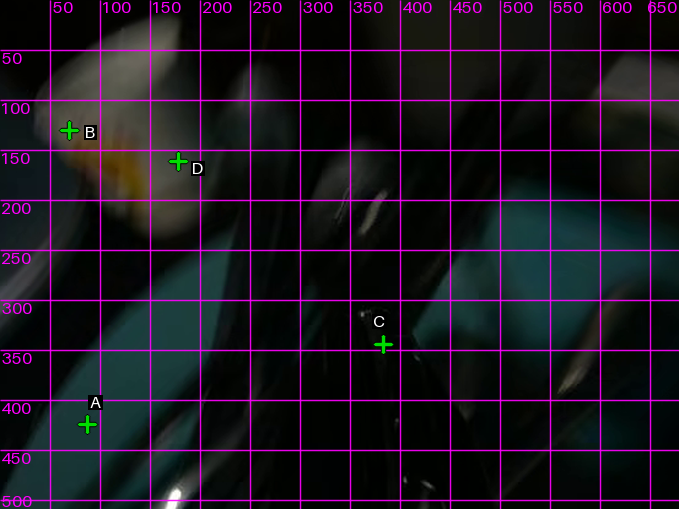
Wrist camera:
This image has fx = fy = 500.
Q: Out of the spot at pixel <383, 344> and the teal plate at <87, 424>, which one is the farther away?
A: teal plate at <87, 424>
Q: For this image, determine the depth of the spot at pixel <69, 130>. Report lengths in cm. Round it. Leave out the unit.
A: 23
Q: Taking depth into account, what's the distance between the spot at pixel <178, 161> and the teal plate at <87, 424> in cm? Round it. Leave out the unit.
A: 13
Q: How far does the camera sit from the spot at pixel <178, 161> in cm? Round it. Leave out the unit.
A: 24
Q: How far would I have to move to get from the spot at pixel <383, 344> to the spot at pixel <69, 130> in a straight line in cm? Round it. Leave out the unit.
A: 21
